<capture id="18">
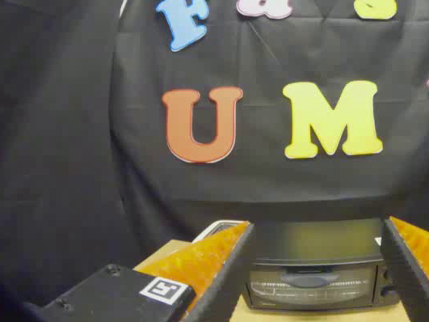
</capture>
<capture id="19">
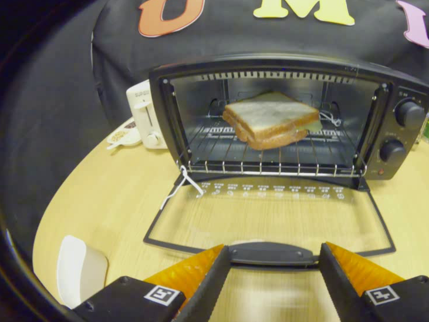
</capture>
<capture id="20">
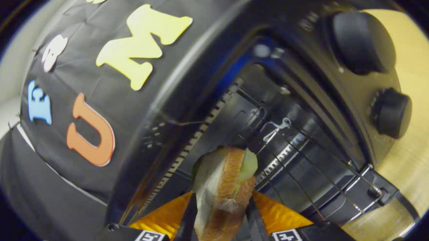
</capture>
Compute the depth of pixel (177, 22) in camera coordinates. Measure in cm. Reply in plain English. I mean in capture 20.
Pixel (177, 22) has a depth from the camera of 48.8cm.

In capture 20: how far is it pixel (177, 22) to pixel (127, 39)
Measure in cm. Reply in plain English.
The 3D distance between pixel (177, 22) and pixel (127, 39) comes to 22.4cm.

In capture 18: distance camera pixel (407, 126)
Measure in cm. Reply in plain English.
The estimated depth of pixel (407, 126) from the camera is 77.6cm.

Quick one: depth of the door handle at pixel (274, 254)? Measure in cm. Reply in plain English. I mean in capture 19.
In camera coordinates, the door handle at pixel (274, 254) has a depth of 13.1cm.

